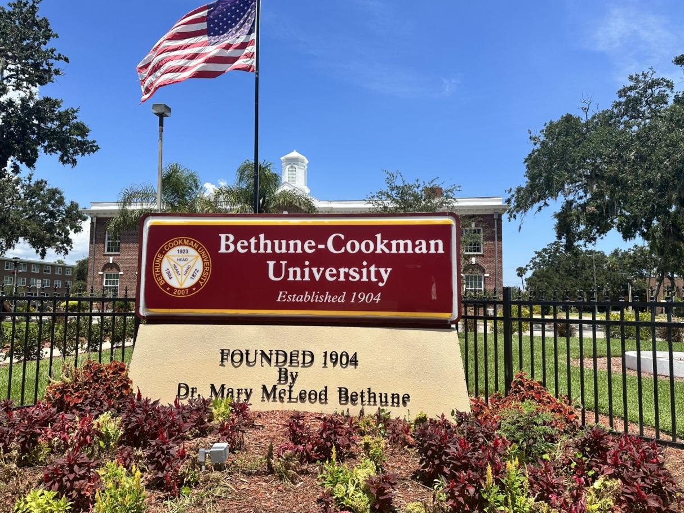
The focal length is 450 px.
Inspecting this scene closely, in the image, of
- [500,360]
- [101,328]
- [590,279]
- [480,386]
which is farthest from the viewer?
[590,279]

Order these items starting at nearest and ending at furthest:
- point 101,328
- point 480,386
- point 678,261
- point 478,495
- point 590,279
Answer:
point 478,495 < point 101,328 < point 480,386 < point 678,261 < point 590,279

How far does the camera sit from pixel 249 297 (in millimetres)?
5081

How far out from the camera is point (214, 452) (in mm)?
3382

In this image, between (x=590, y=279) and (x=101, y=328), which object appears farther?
(x=590, y=279)

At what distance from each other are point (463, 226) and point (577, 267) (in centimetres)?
4589

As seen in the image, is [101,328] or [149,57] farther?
[149,57]

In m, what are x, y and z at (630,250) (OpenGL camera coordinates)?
(43.27, 0.92, -68.04)

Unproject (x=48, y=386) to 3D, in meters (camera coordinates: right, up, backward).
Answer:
(-3.20, -1.42, -4.92)

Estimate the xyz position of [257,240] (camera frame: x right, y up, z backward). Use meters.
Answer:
(-0.96, 0.18, -5.16)

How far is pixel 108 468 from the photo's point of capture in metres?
3.16

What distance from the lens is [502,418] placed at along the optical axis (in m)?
3.99

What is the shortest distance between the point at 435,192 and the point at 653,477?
1971 cm

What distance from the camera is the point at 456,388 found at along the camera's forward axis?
15.5ft

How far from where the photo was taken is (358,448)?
3761 mm

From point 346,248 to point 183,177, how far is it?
52.3 feet

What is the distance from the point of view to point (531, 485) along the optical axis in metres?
2.99

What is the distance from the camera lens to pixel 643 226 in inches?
903

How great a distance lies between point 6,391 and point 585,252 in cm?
6879

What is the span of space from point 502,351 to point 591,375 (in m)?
4.64

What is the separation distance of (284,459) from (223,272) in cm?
234

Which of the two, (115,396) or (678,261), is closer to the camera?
(115,396)

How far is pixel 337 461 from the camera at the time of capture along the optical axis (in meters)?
3.60
